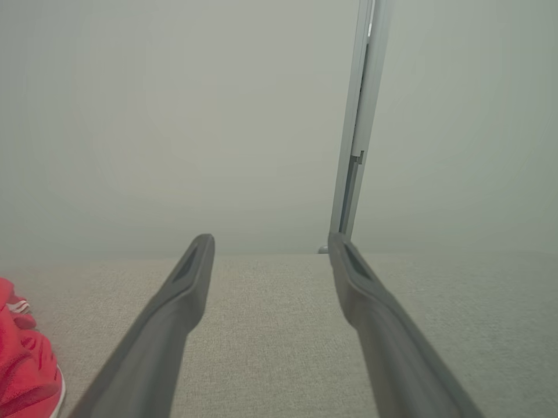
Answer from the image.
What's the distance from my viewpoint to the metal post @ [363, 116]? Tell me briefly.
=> About 704 millimeters from the camera.
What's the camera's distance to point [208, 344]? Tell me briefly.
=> Roughly 272 millimeters from the viewpoint.
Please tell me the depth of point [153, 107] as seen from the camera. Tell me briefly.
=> It's 603 millimeters away.
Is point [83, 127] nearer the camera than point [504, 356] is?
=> no
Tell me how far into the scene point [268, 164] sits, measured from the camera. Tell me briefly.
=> The camera is 691 millimeters from point [268, 164].
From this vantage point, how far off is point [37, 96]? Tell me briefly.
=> The depth is 551 millimeters.
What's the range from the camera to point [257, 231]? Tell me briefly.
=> About 744 millimeters.
